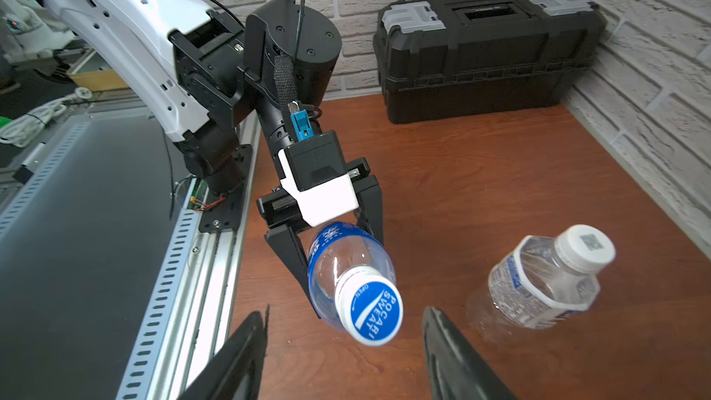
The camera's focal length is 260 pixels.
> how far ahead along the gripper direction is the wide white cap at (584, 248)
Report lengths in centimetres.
8.8 cm
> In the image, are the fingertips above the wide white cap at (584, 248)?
No
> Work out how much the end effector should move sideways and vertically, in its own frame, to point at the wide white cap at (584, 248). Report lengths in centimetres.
Right by 17.2 cm; down by 4.1 cm
